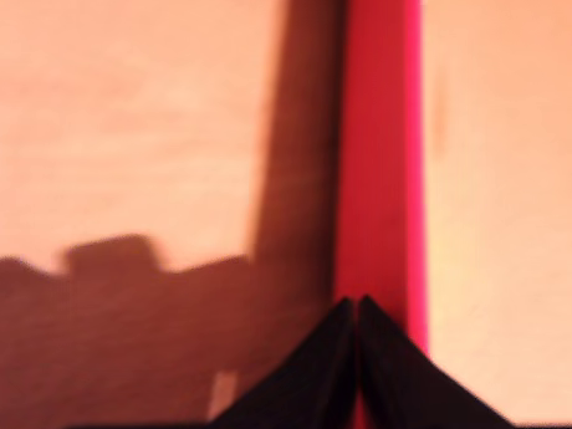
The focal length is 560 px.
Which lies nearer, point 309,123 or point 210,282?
point 210,282

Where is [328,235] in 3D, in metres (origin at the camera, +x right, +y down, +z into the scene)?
(0.016, 0.008, 0.204)

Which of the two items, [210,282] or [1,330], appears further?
[210,282]

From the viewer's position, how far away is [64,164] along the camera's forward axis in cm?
15.8

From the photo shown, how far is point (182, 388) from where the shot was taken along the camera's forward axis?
16.5 cm

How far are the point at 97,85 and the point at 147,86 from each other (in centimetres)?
1.5

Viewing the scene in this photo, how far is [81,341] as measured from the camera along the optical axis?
15.3 centimetres

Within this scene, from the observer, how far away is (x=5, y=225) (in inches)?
5.80

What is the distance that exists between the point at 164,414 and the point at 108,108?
8.8 centimetres

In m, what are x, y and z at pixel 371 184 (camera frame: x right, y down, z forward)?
(0.023, -0.008, 0.153)

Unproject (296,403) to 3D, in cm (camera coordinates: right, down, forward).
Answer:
(0.2, 2.9, 8.6)

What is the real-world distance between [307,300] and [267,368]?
0.027 metres

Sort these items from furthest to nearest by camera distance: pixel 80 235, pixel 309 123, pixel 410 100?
pixel 309 123 → pixel 80 235 → pixel 410 100

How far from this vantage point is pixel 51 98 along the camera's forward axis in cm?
15.9

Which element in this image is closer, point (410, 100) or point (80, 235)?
point (410, 100)

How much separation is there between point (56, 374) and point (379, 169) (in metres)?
0.096

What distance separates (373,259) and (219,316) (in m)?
0.059

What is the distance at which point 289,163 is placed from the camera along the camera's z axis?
8.02 inches

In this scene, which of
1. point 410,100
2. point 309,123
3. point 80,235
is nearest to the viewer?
point 410,100

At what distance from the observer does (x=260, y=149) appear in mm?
199

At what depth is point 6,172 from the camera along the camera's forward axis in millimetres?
149

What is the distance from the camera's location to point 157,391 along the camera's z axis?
161mm

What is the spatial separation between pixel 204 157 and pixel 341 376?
103mm
